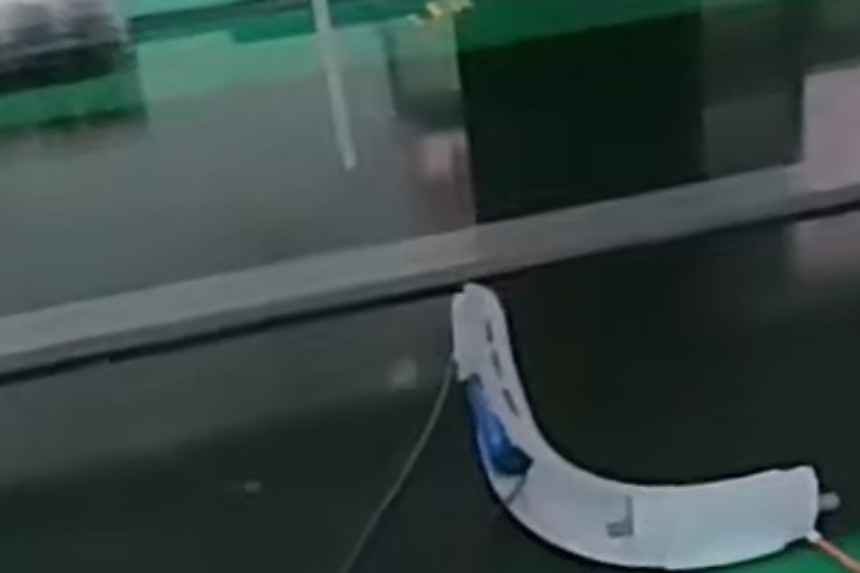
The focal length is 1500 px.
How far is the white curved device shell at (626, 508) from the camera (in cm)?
70.0
